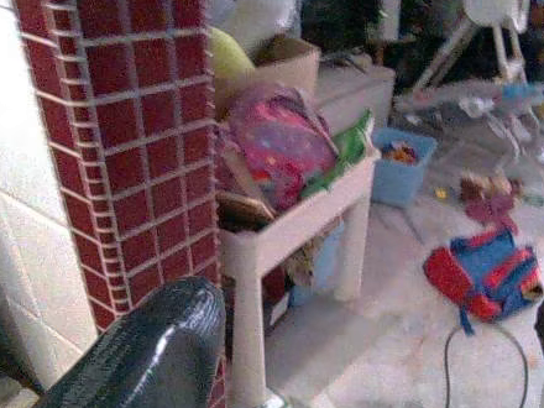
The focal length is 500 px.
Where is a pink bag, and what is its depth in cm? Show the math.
Location: (282, 136)
Edges: (247, 90), (308, 178)
Apparent size = √((308 - 247)² + (178 - 90)²) = 107 px
True size ≈ 18.6 cm
Distance from the camera = focal length × true size / apparent size = 500 × 18.6 / 107 = 86.9 cm
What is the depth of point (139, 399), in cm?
6.2
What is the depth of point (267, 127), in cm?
86.8
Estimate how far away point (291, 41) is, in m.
1.02
